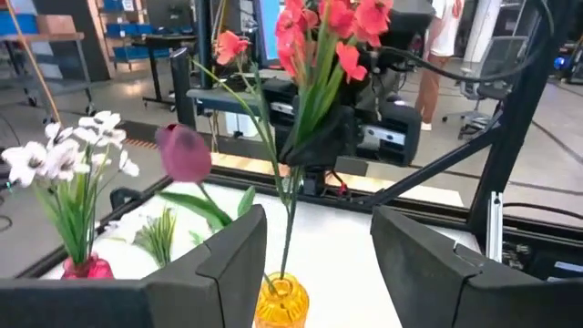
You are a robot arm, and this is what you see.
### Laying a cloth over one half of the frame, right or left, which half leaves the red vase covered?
left

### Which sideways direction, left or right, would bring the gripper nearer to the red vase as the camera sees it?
left

